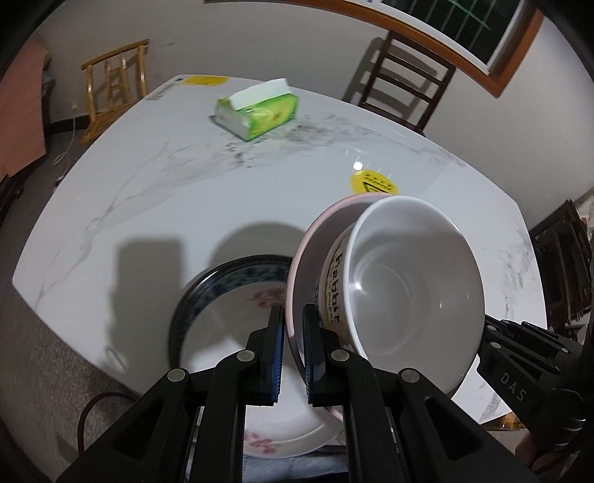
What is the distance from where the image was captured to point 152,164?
0.307 metres

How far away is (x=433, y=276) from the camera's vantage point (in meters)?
0.149

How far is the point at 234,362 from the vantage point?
72 mm

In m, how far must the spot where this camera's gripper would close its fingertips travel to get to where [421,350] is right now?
0.098

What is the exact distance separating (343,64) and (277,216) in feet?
3.307

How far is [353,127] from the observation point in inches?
17.95

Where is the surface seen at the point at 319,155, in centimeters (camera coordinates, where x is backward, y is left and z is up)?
(-37.9, -4.3, 17.2)

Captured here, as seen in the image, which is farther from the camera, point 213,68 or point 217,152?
point 213,68

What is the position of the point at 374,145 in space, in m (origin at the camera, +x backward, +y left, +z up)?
(-0.437, -0.170, 0.232)

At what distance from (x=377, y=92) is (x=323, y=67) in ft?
0.993

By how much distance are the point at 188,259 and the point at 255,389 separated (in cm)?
22.3

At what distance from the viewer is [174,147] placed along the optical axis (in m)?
0.330

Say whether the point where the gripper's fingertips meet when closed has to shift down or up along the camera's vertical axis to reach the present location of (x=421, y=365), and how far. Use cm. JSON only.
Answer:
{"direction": "down", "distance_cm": 4.4}

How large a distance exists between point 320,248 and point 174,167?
0.304 meters

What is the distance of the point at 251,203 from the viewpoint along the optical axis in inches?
12.00

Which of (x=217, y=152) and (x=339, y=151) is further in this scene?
(x=339, y=151)

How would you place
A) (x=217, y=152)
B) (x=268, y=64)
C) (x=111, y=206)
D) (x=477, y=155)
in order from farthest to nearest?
(x=477, y=155) > (x=268, y=64) > (x=217, y=152) > (x=111, y=206)

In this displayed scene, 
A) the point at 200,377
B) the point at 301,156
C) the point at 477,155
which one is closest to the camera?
the point at 200,377

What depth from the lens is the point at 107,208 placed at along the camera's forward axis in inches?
10.08

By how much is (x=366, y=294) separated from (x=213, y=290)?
0.150 metres

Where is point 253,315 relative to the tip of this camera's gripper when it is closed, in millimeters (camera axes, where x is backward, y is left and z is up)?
(-94, 43, -30)

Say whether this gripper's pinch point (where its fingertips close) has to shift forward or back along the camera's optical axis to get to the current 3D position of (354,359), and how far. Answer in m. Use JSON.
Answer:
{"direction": "back", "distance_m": 0.058}

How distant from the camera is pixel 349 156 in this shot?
39.5 centimetres

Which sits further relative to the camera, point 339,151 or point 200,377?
point 339,151

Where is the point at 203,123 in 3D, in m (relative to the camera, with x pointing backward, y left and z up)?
(-0.370, 0.181, 0.252)

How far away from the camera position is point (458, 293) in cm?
13.3

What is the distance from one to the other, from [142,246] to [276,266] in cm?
17.8
